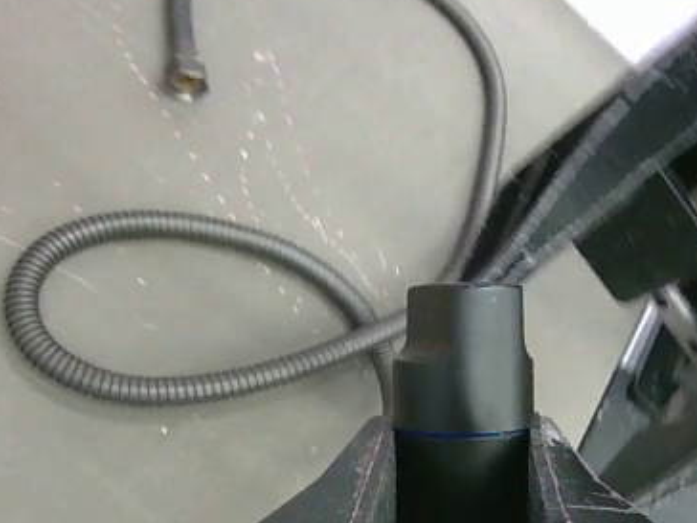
The distance between the camera and the surface at (341, 242) comes out to 46 centimeters.
The actual distance between the surface at (634, 313) and the surface at (506, 263) is close to 38 centimeters.
Of the surface at (506, 263) and the surface at (575, 439), the one in front from the camera's view is the surface at (506, 263).
The surface at (410, 248) has a depth from the camera of 48 centimeters.
The camera depth at the surface at (73, 133) is 42 centimeters.
The 3D distance between the surface at (217, 158) and the surface at (341, 242) comes to 8 centimeters.
The surface at (217, 158) lies at roughly 45 centimeters from the camera.
